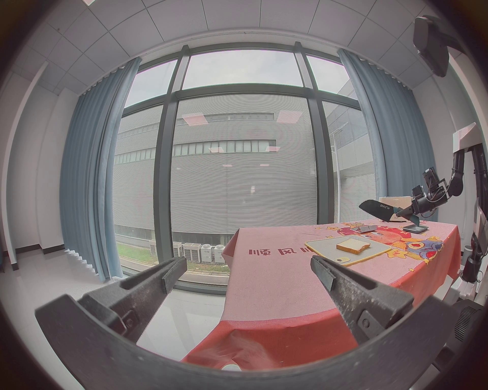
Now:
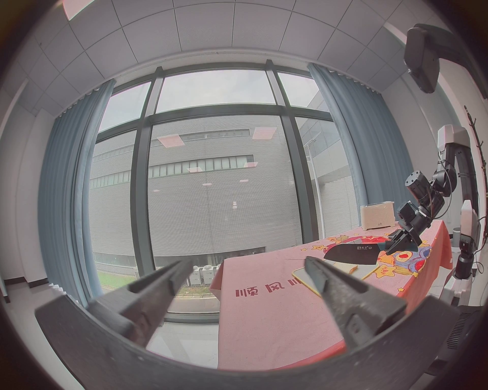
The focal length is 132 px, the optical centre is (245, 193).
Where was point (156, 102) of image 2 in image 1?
[182, 80]
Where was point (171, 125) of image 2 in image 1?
[197, 101]
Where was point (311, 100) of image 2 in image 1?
[341, 88]
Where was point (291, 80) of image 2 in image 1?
[320, 64]
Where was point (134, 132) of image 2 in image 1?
[160, 107]
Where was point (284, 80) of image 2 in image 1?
[313, 64]
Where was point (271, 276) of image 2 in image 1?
[284, 243]
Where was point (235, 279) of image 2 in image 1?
[249, 243]
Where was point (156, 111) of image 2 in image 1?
[182, 88]
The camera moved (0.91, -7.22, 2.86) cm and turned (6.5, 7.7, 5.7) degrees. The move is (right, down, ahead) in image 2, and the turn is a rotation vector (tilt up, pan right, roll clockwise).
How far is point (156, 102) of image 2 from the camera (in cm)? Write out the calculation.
Match in image 1: (182, 80)
Lens distortion: too large to triangulate
Estimated depth: about 118.6 cm
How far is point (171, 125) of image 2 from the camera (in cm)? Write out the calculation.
Match in image 1: (197, 101)
Lens distortion: too large to triangulate
Estimated depth: about 117.3 cm
